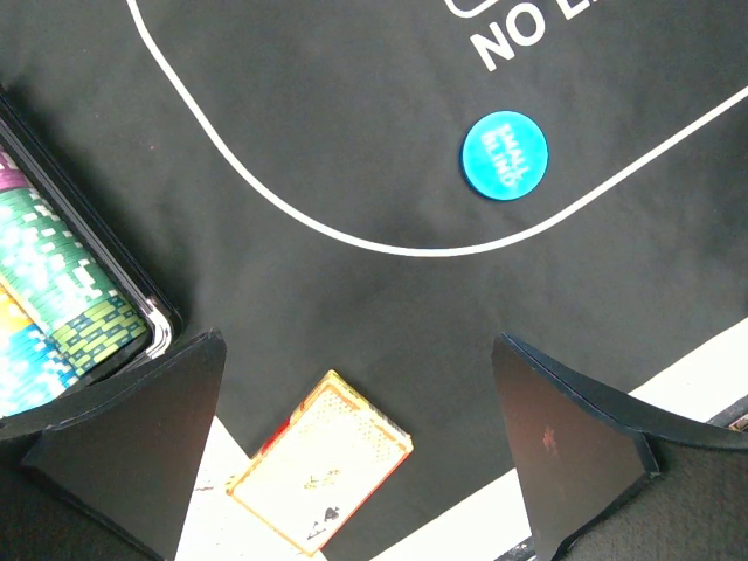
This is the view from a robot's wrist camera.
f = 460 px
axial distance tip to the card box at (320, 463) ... 0.009 m
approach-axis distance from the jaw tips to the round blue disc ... 0.146 m
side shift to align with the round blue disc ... right 0.080 m
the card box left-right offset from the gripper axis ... left 0.026 m
